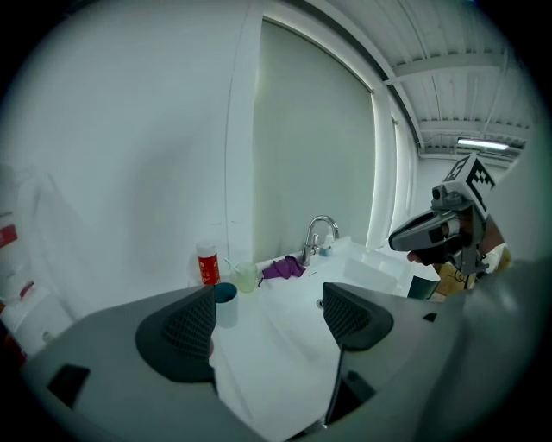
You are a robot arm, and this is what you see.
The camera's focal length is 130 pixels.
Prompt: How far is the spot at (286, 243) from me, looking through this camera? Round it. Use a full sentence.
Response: The spot at (286, 243) has a depth from the camera of 79cm.

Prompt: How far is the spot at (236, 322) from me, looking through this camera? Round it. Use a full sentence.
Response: The spot at (236, 322) has a depth from the camera of 33cm.

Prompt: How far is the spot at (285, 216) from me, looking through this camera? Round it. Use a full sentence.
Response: The spot at (285, 216) has a depth from the camera of 75cm.

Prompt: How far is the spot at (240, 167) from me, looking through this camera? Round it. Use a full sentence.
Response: The spot at (240, 167) has a depth from the camera of 43cm.

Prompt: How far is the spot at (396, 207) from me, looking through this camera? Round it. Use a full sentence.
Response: The spot at (396, 207) has a depth from the camera of 175cm.

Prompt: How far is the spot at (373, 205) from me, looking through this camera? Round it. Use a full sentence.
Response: The spot at (373, 205) has a depth from the camera of 137cm.

